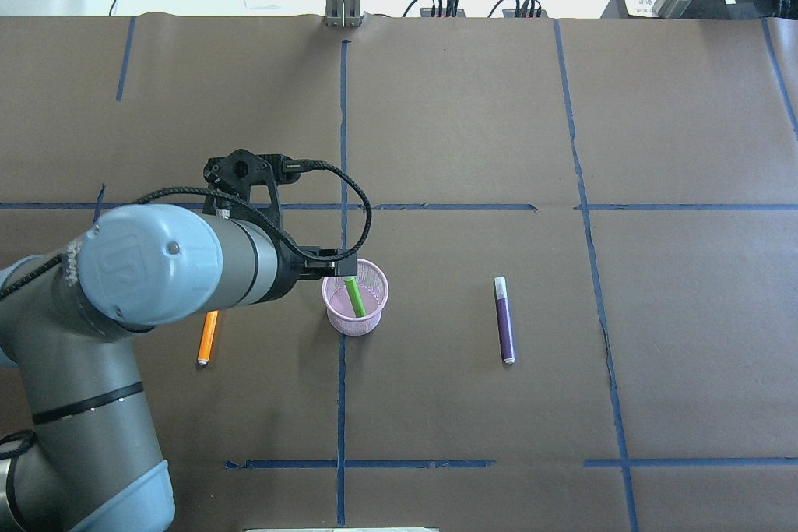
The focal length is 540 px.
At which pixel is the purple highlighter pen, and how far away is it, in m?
(505, 325), 0.817 m
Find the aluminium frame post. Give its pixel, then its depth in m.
(342, 8), 0.992 m
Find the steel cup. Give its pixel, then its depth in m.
(669, 5), 1.073 m
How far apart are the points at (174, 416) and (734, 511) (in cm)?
78.0
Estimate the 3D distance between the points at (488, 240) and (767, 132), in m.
0.550
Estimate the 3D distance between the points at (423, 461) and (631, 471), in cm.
29.0
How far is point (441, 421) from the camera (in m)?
0.776
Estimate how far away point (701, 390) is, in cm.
79.6
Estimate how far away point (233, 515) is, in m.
0.733
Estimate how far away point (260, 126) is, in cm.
95.0
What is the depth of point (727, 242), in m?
0.883
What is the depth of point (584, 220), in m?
0.892
